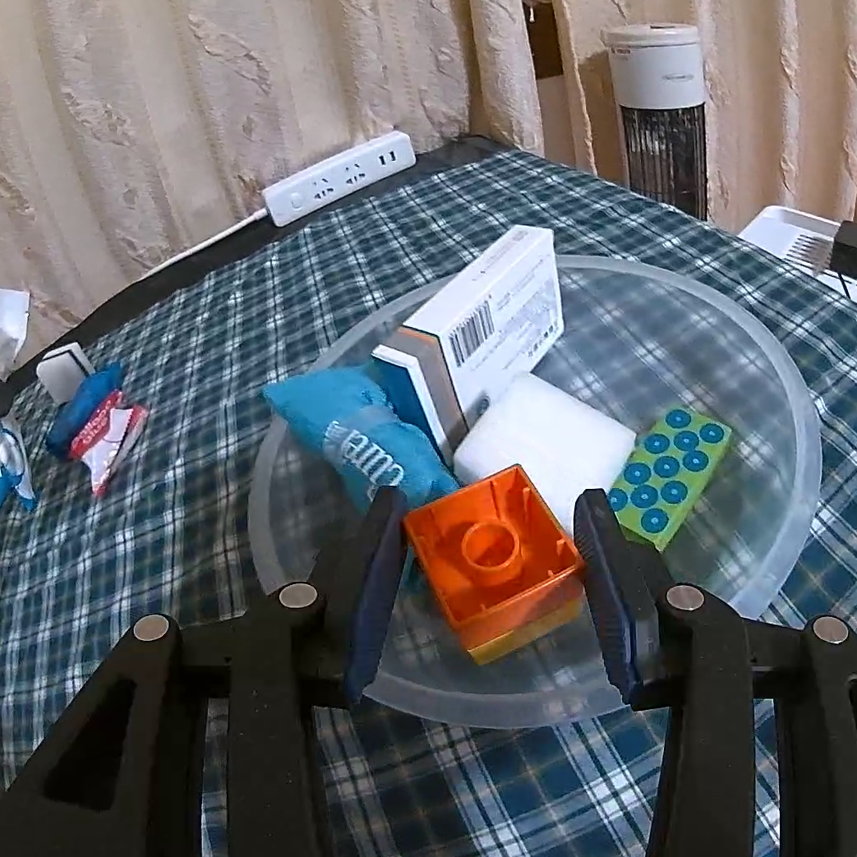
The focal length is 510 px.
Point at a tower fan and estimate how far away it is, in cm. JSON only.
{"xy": [658, 76], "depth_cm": 49.5}
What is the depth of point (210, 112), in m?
0.455
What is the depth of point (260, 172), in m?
0.527
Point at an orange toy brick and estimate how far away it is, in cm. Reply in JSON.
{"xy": [503, 569], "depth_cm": 10.5}
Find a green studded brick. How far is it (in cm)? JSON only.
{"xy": [672, 465], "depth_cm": 17.7}
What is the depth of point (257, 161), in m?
0.516
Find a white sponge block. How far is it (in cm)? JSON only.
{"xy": [567, 447], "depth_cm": 17.0}
